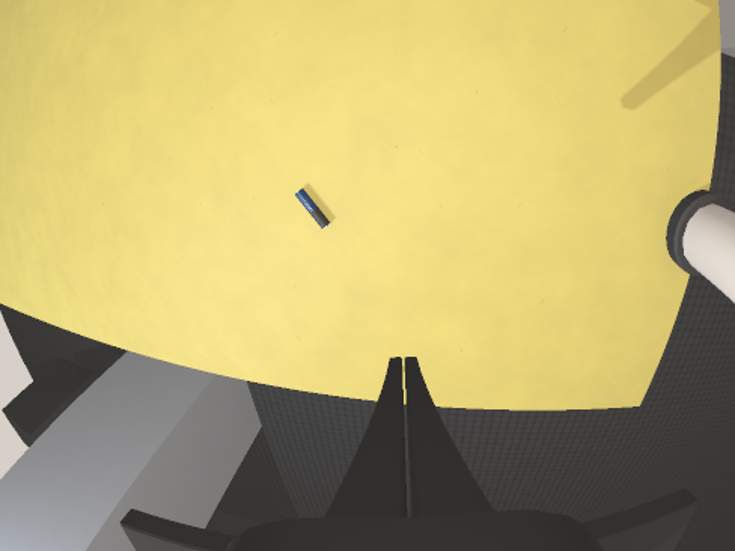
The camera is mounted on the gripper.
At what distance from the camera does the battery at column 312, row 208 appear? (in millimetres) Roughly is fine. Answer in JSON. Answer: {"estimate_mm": 353}
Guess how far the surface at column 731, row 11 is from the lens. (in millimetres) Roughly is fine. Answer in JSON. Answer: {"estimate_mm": 551}
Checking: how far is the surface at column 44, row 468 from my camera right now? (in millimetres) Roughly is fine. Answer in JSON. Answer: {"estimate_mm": 956}
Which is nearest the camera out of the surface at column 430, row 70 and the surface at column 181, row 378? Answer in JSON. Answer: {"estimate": "surface at column 430, row 70"}
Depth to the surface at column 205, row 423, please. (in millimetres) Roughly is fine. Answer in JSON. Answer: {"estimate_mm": 1486}
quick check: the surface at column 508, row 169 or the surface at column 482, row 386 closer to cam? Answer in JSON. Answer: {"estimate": "surface at column 508, row 169"}
